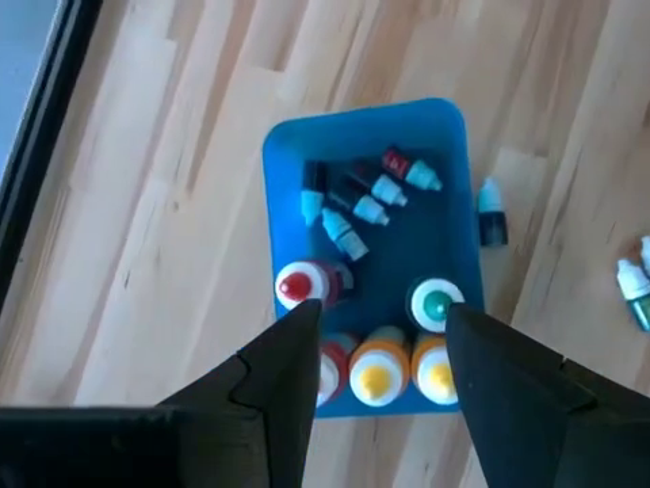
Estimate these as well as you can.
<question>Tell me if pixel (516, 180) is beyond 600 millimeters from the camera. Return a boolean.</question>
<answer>false</answer>
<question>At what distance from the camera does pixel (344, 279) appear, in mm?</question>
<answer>298</answer>
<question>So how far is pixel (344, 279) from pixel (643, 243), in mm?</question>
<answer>202</answer>
